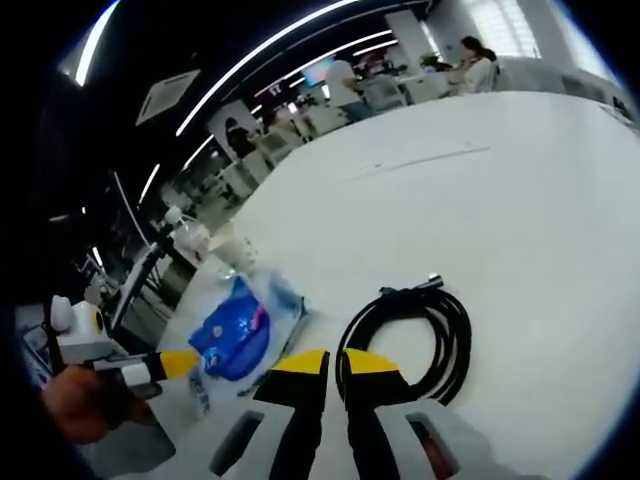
### Estimate how far from the lens the point at (x=206, y=235) is.
34.7 centimetres

### The point at (x=464, y=263) and the point at (x=197, y=297): which one is nearer to the camera?
the point at (x=464, y=263)

### The point at (x=434, y=168) — depth?
31.0 centimetres

### Now determine: the point at (x=465, y=387) or the point at (x=465, y=242), which is farther from the camera?
the point at (x=465, y=242)

### Guess how far the point at (x=178, y=363) is from the lens.
15.9 centimetres

